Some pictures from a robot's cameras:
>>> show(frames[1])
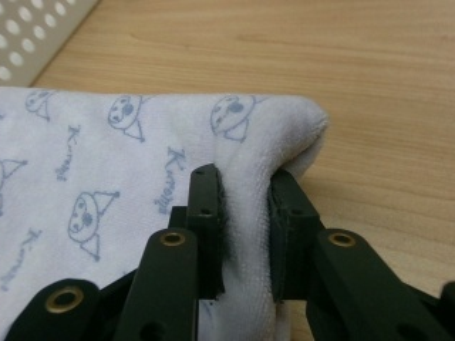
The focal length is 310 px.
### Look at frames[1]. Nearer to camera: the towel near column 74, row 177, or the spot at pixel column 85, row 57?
the towel near column 74, row 177

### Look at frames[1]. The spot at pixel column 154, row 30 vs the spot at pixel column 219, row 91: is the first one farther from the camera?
yes

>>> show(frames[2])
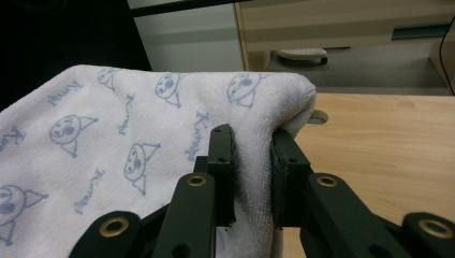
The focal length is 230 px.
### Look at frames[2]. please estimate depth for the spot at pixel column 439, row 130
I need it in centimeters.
33.9 centimetres

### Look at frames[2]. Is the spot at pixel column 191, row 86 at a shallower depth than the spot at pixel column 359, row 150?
yes

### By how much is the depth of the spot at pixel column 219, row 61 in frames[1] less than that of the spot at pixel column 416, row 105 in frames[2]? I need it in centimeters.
19.4 centimetres

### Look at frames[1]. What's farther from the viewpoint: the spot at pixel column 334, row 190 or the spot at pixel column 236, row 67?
the spot at pixel column 236, row 67

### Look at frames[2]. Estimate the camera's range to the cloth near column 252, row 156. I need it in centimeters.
8.8 centimetres

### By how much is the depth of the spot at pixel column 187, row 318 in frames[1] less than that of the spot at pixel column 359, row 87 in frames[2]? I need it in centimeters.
139.6 centimetres

